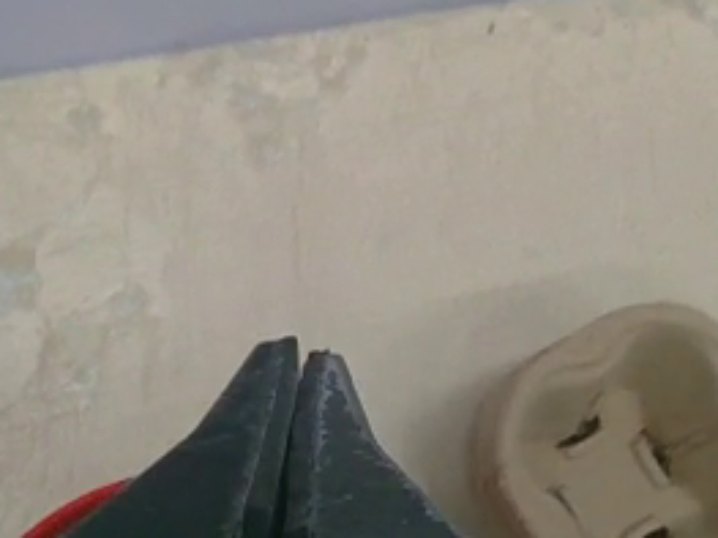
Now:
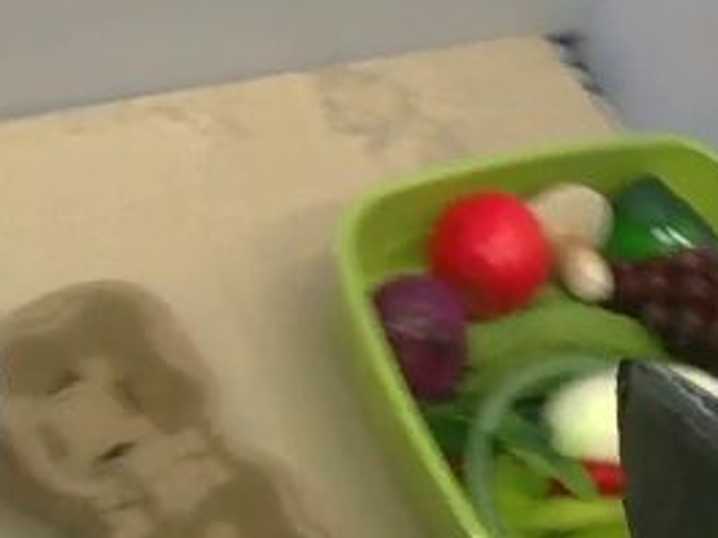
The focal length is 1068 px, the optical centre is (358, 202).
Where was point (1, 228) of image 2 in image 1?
[474, 167]
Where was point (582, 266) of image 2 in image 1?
out of view
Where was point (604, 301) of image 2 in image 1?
out of view
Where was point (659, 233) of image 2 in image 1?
out of view
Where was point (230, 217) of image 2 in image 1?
out of view
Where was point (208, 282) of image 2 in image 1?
out of view
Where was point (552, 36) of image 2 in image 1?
out of view
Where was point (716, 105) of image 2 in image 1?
out of view
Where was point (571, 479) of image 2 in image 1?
out of view
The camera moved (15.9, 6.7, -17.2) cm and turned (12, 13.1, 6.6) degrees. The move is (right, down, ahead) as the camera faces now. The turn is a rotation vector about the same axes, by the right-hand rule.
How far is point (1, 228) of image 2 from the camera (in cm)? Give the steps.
Match in image 1: (474, 167)
Lens distortion: small
With the camera's turn undone = (474, 167) rotated by (-12, -13.1, -6.6) degrees = (237, 394)
Shift in x = 237 - 1 = 236 px
Pixels from centre = 237 - 358 = -121 px
Depth = (focal length * move right - pixels from centre * move ahead) / shift = (1068 * 15.9 - (-121) * (-17.2)) / 236 = (16981.2 - 2081.2) / 236 = 14900 / 236 = 63.1 cm
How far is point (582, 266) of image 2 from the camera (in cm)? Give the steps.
Match in image 1: out of view, so can't triangulate
Depth by eye ≈ 69.6 cm
